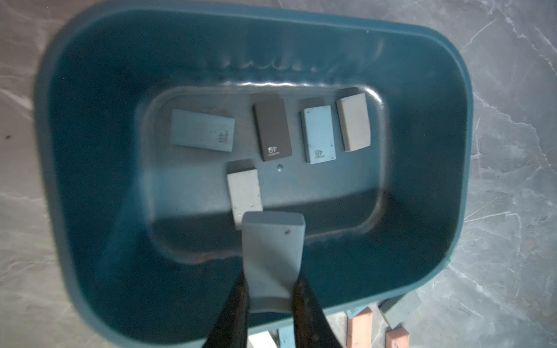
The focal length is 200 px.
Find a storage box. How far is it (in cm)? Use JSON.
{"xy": [452, 90], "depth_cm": 13.6}
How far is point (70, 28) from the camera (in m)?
0.079
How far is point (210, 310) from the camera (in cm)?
12.3
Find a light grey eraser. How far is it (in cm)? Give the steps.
Position in the image: (244, 192)
Endpoints: (230, 199), (260, 194)
Span in the image = √((260 - 230)² + (199 - 194)²) = 30 px
Actual span ≈ 2.4 cm
Depth = focal length × actual span / span in the image = 200 × 2.4 / 30 = 16.0 cm
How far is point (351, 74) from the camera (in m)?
0.162
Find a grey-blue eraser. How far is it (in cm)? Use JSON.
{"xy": [272, 249], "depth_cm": 7.7}
